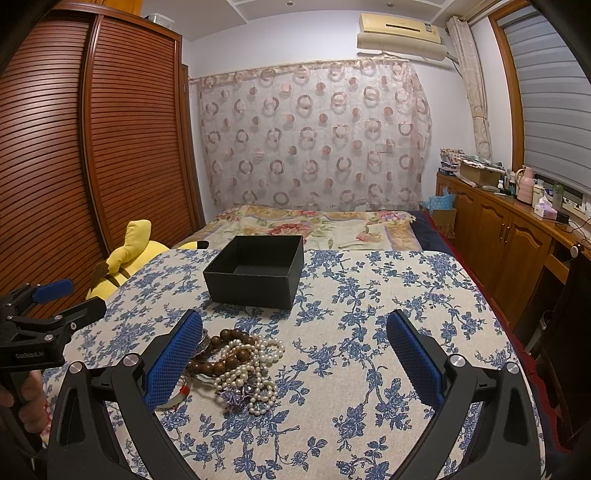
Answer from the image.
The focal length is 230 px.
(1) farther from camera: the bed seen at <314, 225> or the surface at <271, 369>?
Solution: bed seen at <314, 225>
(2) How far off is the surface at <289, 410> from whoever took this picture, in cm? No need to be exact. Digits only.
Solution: 18
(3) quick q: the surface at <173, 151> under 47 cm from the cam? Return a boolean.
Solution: False
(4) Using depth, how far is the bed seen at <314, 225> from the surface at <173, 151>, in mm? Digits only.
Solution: 999
